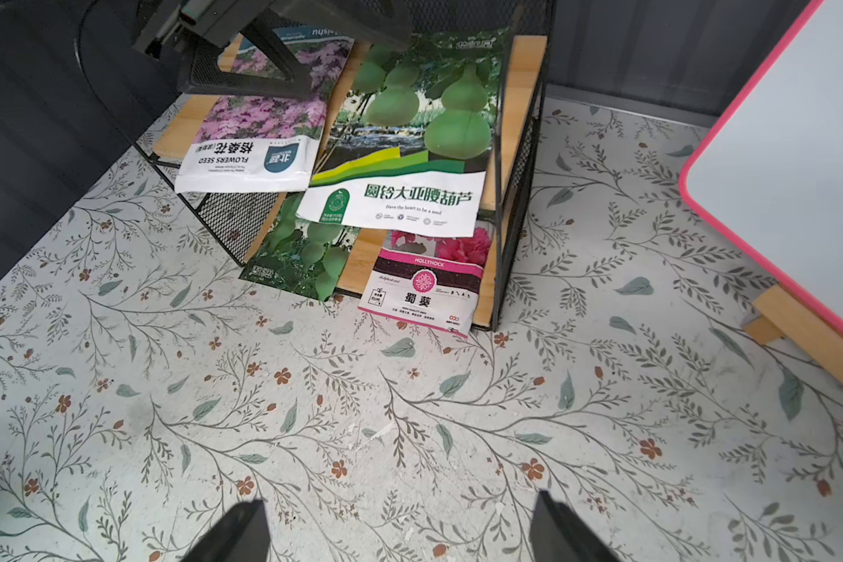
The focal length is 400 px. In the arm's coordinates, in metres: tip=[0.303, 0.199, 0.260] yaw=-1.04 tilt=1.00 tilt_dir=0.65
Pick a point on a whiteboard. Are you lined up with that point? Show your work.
Whiteboard: pixel (834, 172)
Where the gripper would land if it went straight down: (463, 539)
Gap right in the picture ≈ 0.266 m
Gap up in the picture ≈ 0.196 m
Picture right, in the arm's axes = (cos(yaw), sin(yaw)) = (cos(-1.04), sin(-1.04)) = (0.506, -0.862)
Picture up, in the arm's axes = (-sin(yaw), cos(yaw)) = (0.862, 0.506)
Move = gap right * picture right + gap up * picture up = 0.266 * (0.506, -0.862) + 0.196 * (0.862, 0.506) = (0.304, -0.130) m
New position = tip + move = (0.303, 0.199) + (0.304, -0.130) = (0.607, 0.069) m
Length of the move = sqrt(0.304^2 + (-0.130)^2) = 0.331 m
Lined up (within 0.02 m)? 0.331 >= 0.02, so no
